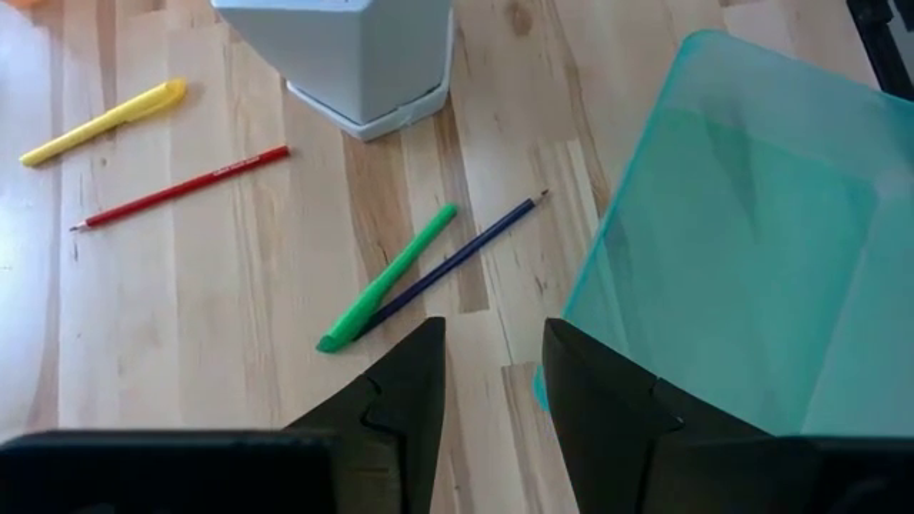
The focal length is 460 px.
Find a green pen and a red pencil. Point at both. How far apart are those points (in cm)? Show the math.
Green pen: pixel (350, 321), depth ≈ 31.5 cm
Red pencil: pixel (179, 190), depth ≈ 34.7 cm
Offset in the image plane ≈ 16.7 cm
Depth offset = 34.7 - 31.5 = 3.2 cm
Total distance = √(offset in the image plane² + depth offset²) = √(16.7² + 3.2²) = 17.0 cm
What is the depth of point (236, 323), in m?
0.326
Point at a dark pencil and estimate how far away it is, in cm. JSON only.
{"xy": [524, 207], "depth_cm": 33.2}
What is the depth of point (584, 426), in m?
0.081
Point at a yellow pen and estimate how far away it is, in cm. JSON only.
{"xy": [163, 94], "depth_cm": 36.2}
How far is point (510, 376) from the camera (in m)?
0.311
